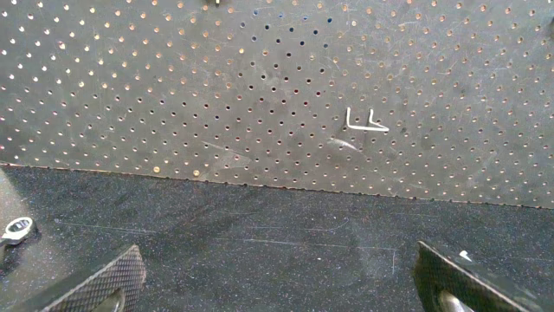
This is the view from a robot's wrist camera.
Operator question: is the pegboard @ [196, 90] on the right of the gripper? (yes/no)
no
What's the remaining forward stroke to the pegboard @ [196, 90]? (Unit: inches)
About 9.8 in along the axis.
